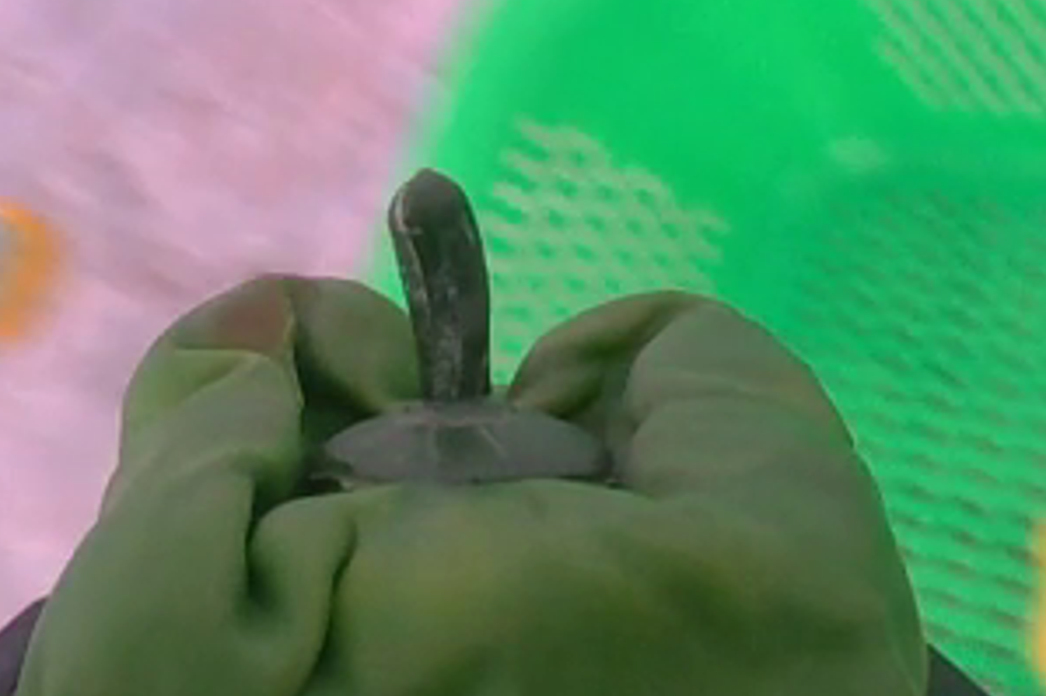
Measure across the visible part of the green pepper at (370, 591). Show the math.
Physical size: about 4.9 cm
Endpoints: (57, 591), (907, 591)
Apparent size = 907 - 57 = 850 px
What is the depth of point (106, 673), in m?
0.071
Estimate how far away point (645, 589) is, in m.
0.072
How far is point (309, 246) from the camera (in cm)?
42.9
